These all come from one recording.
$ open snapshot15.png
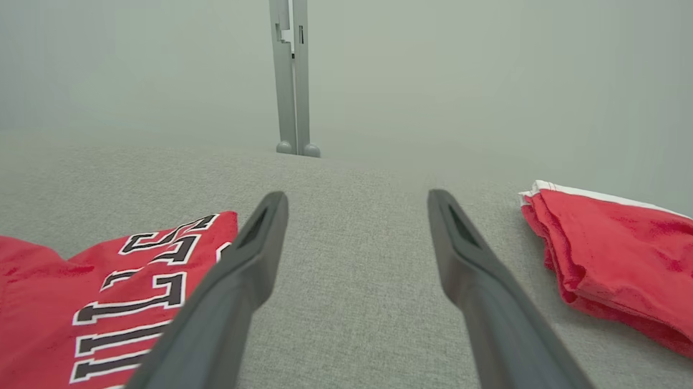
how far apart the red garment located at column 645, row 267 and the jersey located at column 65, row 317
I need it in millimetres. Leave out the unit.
391

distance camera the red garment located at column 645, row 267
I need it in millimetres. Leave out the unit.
256

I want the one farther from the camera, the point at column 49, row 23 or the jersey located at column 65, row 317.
point at column 49, row 23

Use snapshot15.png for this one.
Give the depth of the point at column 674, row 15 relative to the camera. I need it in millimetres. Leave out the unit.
579

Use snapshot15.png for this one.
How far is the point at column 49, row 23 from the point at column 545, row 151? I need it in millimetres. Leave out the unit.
1179

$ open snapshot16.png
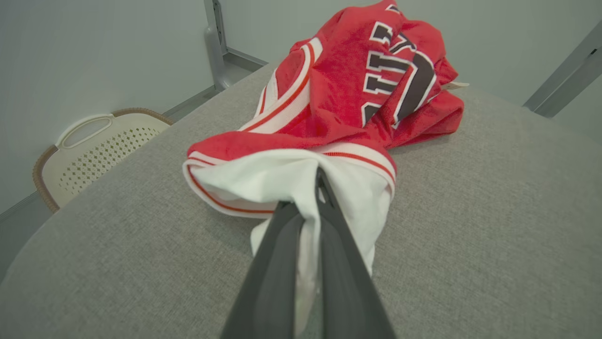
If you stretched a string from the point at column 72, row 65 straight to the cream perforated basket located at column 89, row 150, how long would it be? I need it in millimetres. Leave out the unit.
173

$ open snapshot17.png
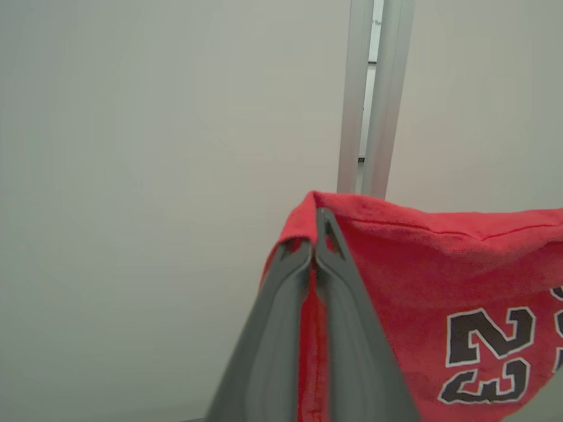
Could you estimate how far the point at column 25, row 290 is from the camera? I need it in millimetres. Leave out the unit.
440

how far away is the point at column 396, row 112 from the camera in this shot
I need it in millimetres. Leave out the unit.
382

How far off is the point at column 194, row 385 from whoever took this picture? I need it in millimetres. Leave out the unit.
550

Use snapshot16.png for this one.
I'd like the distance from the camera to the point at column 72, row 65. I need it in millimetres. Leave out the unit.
398

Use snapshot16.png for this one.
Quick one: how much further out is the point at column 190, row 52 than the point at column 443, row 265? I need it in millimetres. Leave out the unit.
448

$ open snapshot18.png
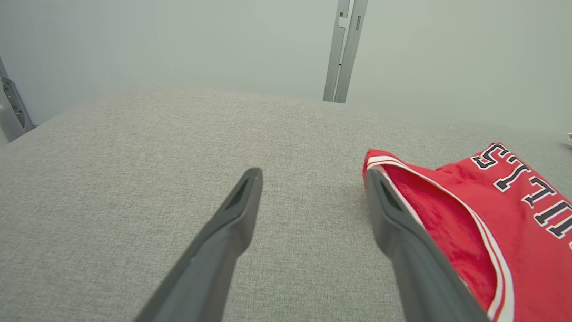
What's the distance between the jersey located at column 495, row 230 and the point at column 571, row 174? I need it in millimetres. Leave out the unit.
284

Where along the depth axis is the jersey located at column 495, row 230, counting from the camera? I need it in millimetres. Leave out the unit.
199

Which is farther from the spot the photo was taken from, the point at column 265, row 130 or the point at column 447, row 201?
point at column 265, row 130

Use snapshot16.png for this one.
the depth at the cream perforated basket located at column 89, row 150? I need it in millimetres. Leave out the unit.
473

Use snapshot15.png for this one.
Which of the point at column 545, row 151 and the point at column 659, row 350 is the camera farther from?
point at column 545, row 151

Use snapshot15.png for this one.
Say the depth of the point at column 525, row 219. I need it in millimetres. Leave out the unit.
338

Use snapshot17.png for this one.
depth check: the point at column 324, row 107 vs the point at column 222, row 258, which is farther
point at column 222, row 258

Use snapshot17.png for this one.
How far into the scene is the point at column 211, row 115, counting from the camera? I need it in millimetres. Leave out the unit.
365

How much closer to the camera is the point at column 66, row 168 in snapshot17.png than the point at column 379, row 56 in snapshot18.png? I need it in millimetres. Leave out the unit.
371

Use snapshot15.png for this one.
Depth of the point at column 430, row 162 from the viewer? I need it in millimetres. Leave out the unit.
800

